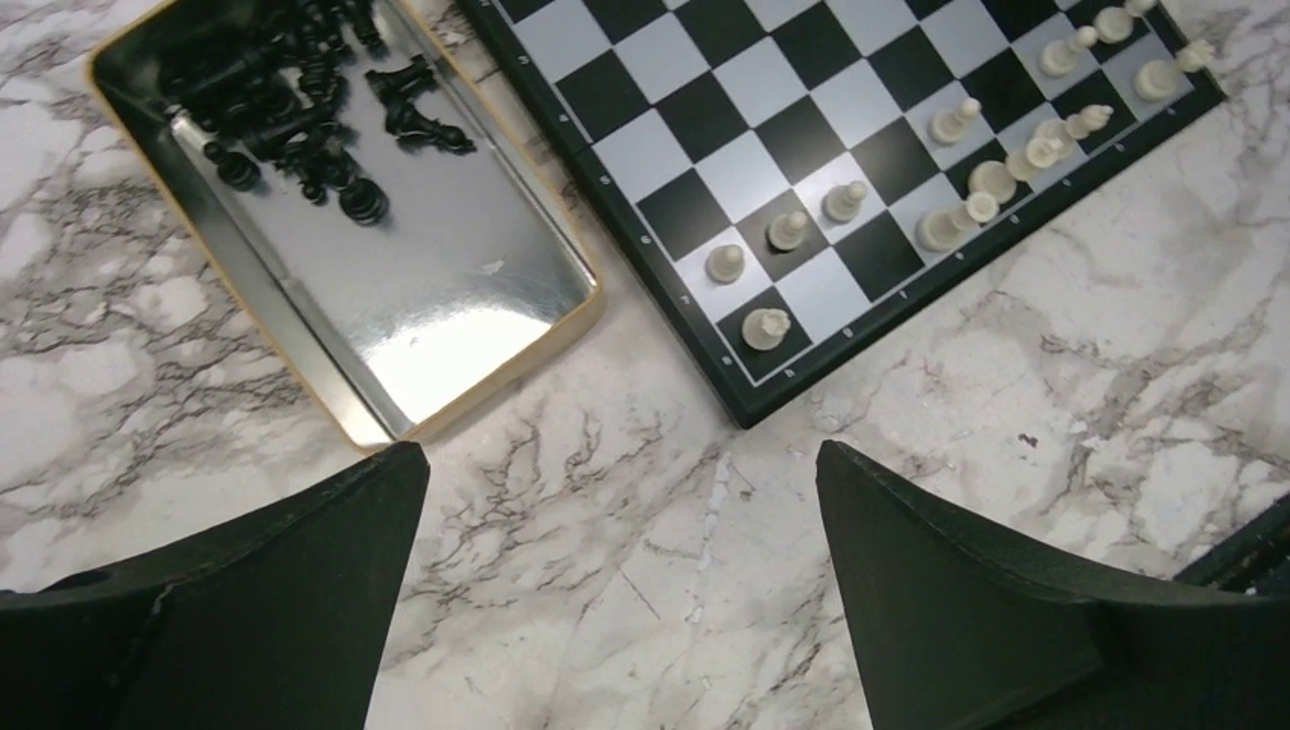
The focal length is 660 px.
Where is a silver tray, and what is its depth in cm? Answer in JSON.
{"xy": [409, 311], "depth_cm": 29.3}
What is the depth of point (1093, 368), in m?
0.31
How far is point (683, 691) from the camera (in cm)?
29.3
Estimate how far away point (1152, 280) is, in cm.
31.9
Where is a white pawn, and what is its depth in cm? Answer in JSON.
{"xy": [951, 120], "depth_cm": 29.1}
